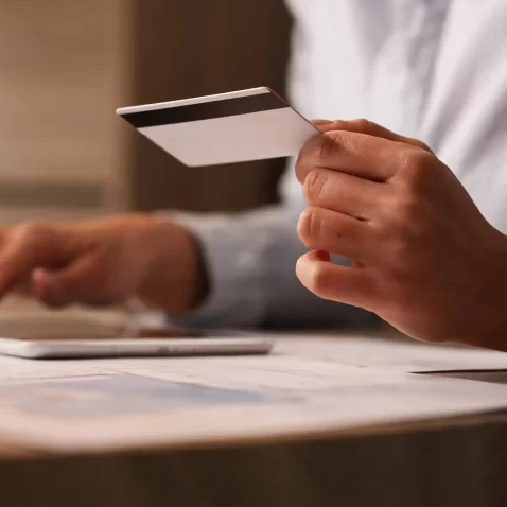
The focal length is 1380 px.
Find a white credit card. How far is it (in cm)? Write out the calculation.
Location: (223, 127)
Opposite edges: (117, 112), (316, 129)
Apparent size = sqrt((316 - 117)**2 + (129 - 112)**2) = 200 px
Real size ~ 9.3 cm
Distance from the camera = focal length * real size / apparent size = 1380 * 9.3 / 200 = 64.2 cm
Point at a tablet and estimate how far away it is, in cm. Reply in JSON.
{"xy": [79, 338], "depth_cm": 73.7}
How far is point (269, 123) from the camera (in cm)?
62.8
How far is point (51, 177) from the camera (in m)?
1.403
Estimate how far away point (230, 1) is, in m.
1.434
